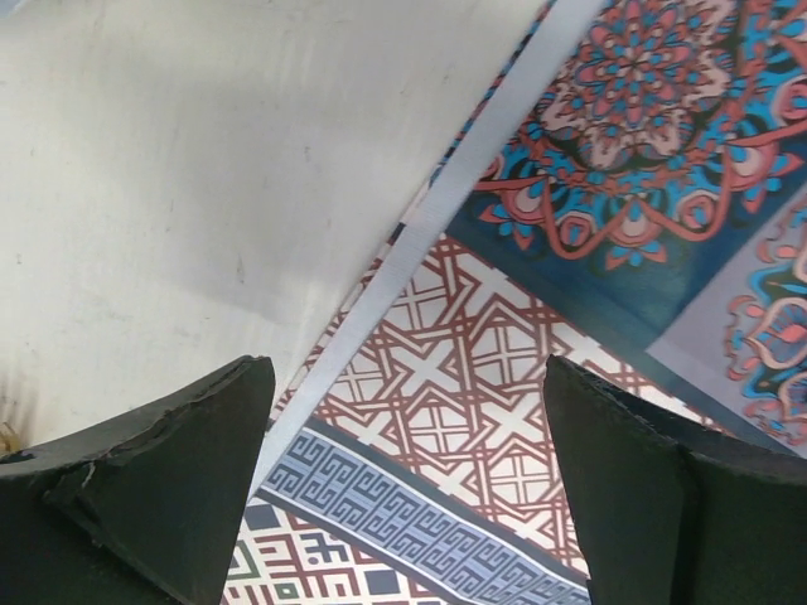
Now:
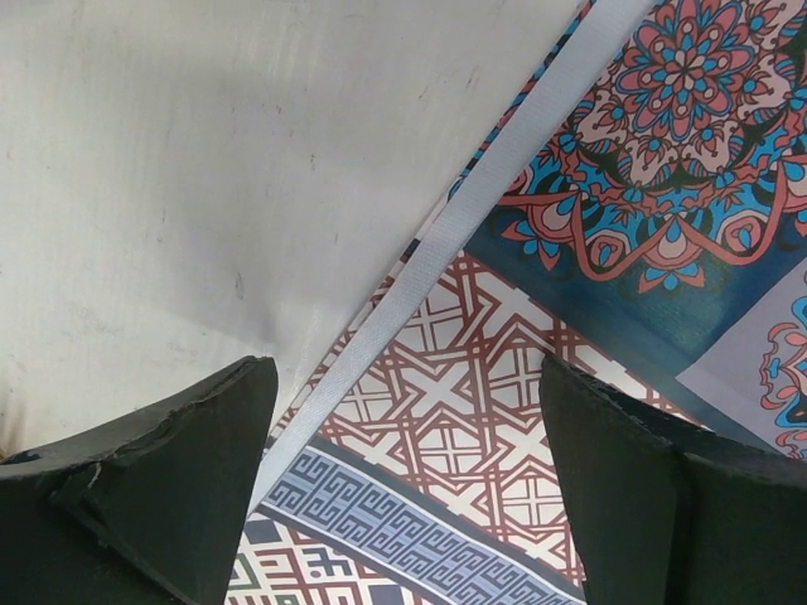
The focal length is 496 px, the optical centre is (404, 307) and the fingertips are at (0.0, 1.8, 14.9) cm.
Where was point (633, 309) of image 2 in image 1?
[602, 285]
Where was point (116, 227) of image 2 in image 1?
[128, 218]
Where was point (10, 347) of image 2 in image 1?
[26, 335]
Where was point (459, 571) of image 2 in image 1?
[452, 554]
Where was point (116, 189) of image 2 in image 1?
[129, 182]
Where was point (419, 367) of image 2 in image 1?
[406, 346]
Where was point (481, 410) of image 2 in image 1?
[466, 387]
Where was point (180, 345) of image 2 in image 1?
[185, 330]
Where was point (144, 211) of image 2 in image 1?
[154, 202]
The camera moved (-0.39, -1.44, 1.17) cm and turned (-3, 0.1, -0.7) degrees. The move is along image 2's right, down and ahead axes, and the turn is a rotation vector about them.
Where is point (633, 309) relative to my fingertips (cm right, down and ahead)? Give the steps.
Match in image 1: (602, 285)
Lens distortion: small
Corrected for the turn = (602, 285) rotated by (3, -0.1, 0.7) degrees = (602, 261)
Disparity in y = 261 - 309 = -48 px
Pixels from centre = 261 - 307 = -46 px
Depth = (focal length * move down - pixels from centre * move ahead) / disparity = (496 * (-1.44) - (-46) * 1.17) / (-48) = (-714.24 - (-53.82)) / (-48) = -660.42 / (-48) = 13.8 cm
Right of the camera = (x - centre x) * depth / focal length = (633 - 404) * 13.8 / 496 = 6.4 cm
Down from the camera = (y - centre y) * depth / focal length = (309 - 307) * 13.8 / 496 = 0.1 cm
From the fingertips = (right, down, depth) - fingertips = (6.4, 0.1, 13.8) - (0.0, 1.8, 14.9) = (6.4, -1.7, -1.1) cm
Between the fingers? no
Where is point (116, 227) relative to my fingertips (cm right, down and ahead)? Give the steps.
Match in image 1: (128, 218)
Lens distortion: small
Corrected for the turn = (128, 218) rotated by (3, -0.1, 0.7) degrees = (125, 187)
Disparity in y = 187 - 227 = -40 px
Pixels from centre = 187 - 307 = -120 px
Depth = (focal length * move down - pixels from centre * move ahead) / disparity = (496 * (-1.44) - (-120) * 1.17) / (-40) = (-714.24 - (-140.4)) / (-40) = -573.84 / (-40) = 14.3 cm
Right of the camera = (x - centre x) * depth / focal length = (116 - 404) * 14.3 / 496 = -8.3 cm
Down from the camera = (y - centre y) * depth / focal length = (227 - 307) * 14.3 / 496 = -2.3 cm
From the fingertips = (right, down, depth) - fingertips = (-8.3, -2.3, 14.3) - (0.0, 1.8, 14.9) = (-8.3, -4.1, -0.6) cm
Between the fingers? no
